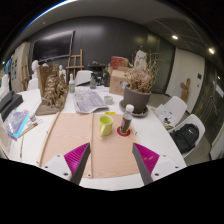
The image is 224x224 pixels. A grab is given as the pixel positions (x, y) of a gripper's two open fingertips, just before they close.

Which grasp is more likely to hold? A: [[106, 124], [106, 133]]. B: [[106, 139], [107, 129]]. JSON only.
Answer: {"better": "A", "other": "finger_hits_object"}

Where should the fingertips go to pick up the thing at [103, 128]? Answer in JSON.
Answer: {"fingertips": [[97, 126], [112, 128]]}

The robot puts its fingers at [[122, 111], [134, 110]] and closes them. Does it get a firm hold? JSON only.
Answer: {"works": true}

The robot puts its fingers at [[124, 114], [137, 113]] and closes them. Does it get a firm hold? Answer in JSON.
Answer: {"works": false, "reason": "slips"}

